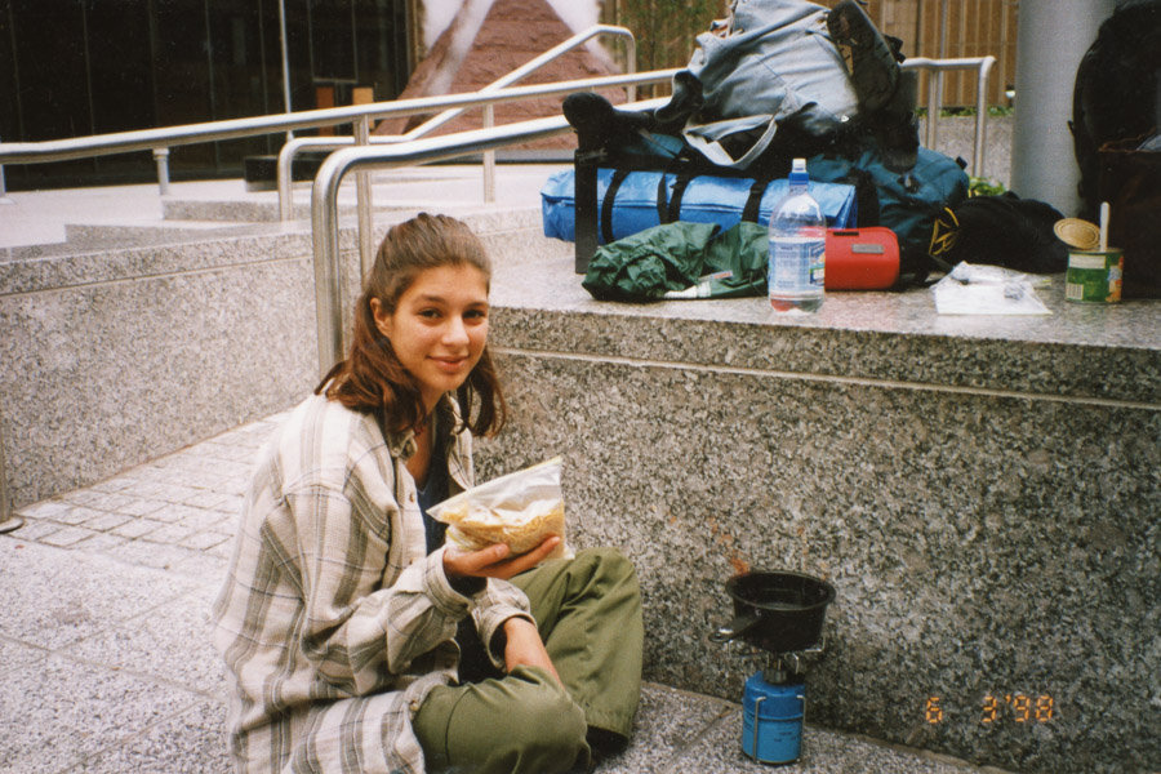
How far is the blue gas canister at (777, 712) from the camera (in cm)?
228.7
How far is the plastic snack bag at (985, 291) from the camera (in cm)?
253.3
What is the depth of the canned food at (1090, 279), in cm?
256.8
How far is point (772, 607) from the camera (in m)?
2.188
